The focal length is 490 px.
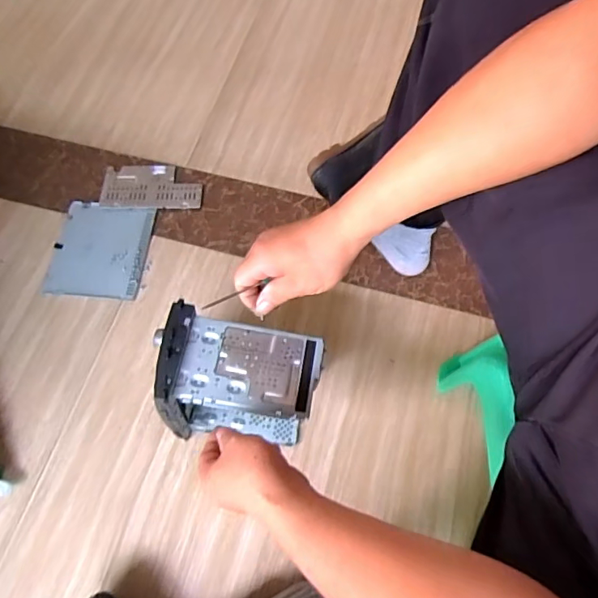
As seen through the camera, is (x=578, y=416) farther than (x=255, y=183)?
No

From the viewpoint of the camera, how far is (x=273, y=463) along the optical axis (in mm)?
399

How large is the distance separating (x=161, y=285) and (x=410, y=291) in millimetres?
409

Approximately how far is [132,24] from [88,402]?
87.9cm

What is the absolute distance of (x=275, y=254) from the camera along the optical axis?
423 millimetres

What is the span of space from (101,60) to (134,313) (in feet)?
2.07

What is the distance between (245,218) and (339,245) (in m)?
0.47

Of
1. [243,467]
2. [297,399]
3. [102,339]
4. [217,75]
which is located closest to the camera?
[243,467]

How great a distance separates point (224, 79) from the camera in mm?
987

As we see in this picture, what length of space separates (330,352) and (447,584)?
18.79 inches

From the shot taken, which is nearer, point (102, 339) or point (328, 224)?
point (328, 224)

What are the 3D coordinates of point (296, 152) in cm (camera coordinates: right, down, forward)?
(-0.4, -27.5, 92.0)

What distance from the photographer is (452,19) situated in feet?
1.28

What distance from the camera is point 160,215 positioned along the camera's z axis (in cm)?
85.8

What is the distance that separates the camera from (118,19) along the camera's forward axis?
112.8 cm

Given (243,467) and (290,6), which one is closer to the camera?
(243,467)

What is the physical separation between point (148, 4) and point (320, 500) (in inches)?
47.66

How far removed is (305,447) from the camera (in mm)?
694

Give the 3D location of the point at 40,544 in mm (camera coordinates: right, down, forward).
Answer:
(-347, 330, 656)

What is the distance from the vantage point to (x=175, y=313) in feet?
1.83

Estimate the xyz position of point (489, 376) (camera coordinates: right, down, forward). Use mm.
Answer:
(217, 88, 558)

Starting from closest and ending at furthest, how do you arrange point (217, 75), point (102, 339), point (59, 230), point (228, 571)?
point (228, 571)
point (102, 339)
point (59, 230)
point (217, 75)

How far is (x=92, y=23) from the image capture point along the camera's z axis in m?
1.11
